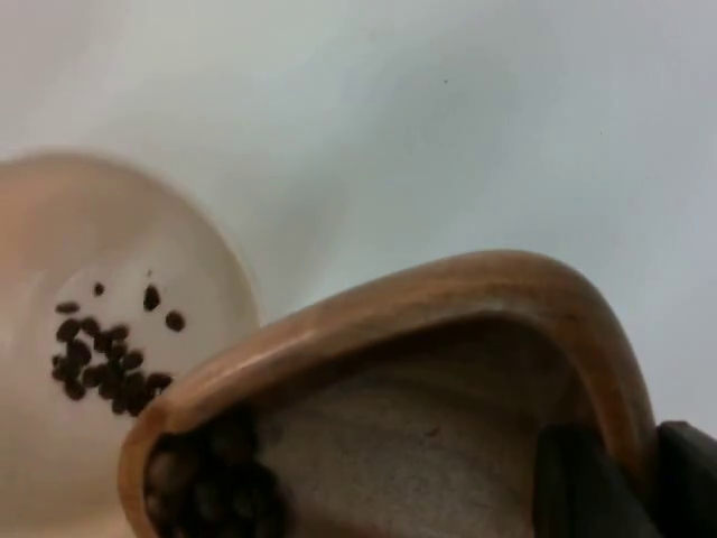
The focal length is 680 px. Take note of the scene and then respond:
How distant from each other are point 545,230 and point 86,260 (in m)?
0.245

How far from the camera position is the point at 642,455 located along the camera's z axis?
0.375 ft

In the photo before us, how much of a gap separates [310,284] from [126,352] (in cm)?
10.2

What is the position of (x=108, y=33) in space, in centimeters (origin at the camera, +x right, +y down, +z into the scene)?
(-13.4, -13.8, 37.2)

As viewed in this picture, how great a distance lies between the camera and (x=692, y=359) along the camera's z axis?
367mm

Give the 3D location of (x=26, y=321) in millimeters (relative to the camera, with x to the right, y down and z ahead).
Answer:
(-173, 17, 361)

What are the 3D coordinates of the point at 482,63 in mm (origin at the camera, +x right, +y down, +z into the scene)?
(68, -123, 376)

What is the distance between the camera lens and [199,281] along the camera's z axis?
1.197ft

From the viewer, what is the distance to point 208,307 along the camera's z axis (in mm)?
364

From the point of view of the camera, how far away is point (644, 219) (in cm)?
37.2

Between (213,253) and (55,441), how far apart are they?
12.6 centimetres

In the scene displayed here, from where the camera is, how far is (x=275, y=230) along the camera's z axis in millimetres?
369

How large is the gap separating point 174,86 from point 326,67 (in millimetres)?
83

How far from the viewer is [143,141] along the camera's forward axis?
370 millimetres

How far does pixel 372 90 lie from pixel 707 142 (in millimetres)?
185

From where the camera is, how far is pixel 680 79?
0.378 meters

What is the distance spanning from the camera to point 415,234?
370 millimetres

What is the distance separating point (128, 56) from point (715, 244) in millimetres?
332
